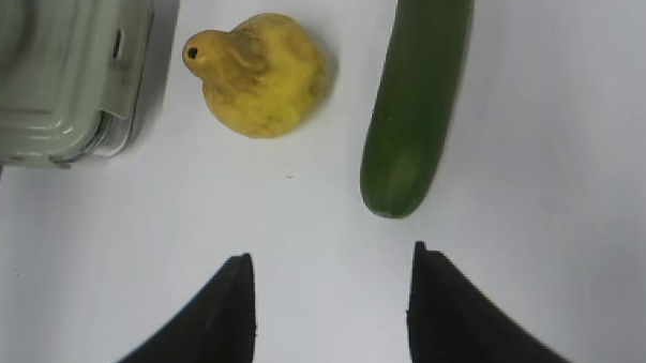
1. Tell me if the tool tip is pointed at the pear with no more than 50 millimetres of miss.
yes
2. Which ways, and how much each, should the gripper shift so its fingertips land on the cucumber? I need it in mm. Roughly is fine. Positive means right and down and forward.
+50, -7, +183
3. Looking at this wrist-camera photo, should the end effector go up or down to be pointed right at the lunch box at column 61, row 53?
up
